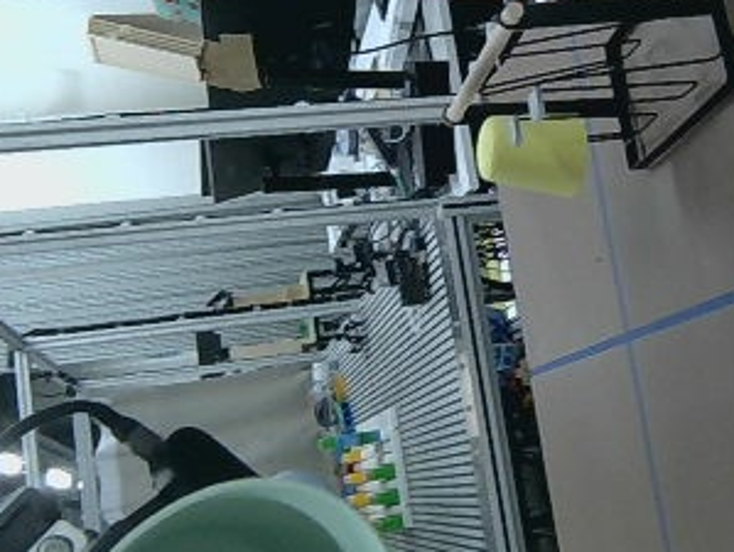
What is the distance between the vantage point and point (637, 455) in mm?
1133

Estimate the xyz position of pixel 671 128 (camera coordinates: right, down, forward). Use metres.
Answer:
(0.264, -0.128, 0.959)

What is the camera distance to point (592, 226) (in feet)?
3.947

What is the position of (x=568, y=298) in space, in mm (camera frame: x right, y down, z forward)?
(236, 26, 1318)

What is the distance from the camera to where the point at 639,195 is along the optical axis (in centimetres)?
106.5

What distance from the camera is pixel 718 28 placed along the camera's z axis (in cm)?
84.1

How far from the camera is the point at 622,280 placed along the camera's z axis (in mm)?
1137

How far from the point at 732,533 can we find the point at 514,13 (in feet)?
1.557

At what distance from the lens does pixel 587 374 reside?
125.5cm

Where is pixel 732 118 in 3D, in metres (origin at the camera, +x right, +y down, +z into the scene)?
(0.285, -0.123, 0.854)

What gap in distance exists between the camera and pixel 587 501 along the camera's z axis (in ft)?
4.276

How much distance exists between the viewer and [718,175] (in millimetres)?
890

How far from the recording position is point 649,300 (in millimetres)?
1067
